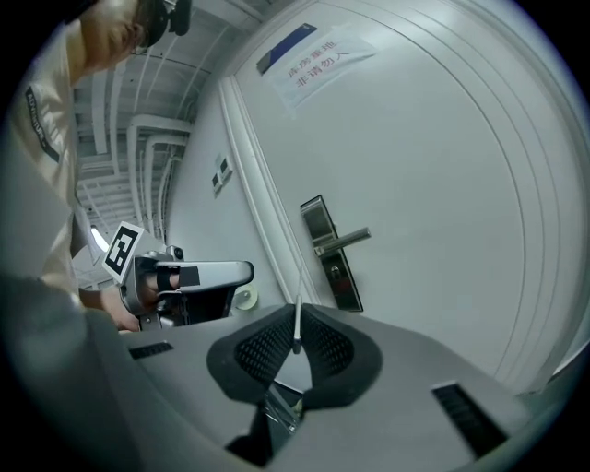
Determine whether pixel (213, 246) is positioned at a distance of less than 100cm from the camera.
A: No B: Yes
B: Yes
Determine whether pixel (393, 136) is positioned at a distance of less than 40cm from the camera.
A: Yes B: No
A: Yes
Determine whether pixel (371, 157) is positioned at a distance of less than 11cm from the camera.
A: Yes B: No
B: No
Determine whether pixel (185, 211) is positioned at a distance of less than 200cm from the camera.
A: Yes B: No
A: Yes
Determine whether pixel (333, 119) is positioned at a distance of less than 50cm from the camera.
A: No B: Yes
B: Yes
Determine whether pixel (379, 133) is positioned at a distance of less than 54cm from the camera.
A: Yes B: No
A: Yes
Find the depth of pixel (221, 358).
A: 4.1cm B: 0.8cm C: 1.8cm D: 8.9cm
A: 4.1cm
